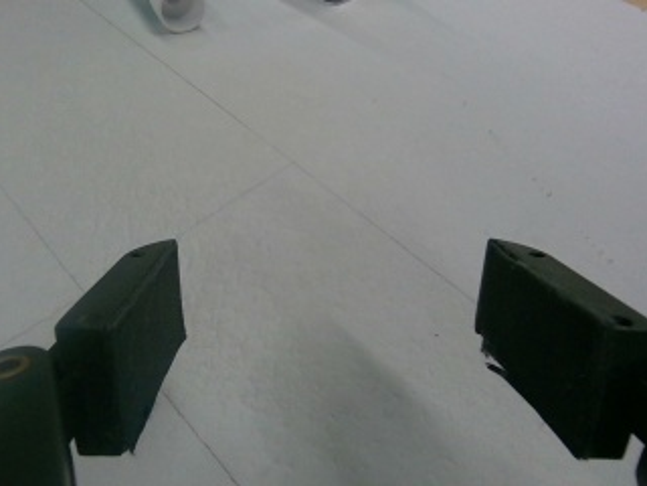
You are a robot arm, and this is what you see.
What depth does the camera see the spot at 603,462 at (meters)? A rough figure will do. about 0.11 m
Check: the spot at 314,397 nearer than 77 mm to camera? nope
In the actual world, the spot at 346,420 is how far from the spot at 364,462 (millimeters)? about 12 mm
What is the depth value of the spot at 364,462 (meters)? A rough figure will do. about 0.12 m
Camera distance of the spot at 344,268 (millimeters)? about 155 mm
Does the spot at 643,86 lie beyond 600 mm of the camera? nope
